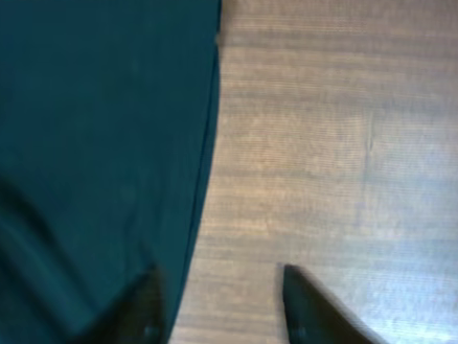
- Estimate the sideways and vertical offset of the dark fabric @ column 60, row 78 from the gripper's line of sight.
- 5.4 inches to the left, 0.6 inches up
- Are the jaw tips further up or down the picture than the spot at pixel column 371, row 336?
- up
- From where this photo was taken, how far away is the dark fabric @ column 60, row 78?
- 10.6 inches
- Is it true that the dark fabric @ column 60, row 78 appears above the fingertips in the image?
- yes
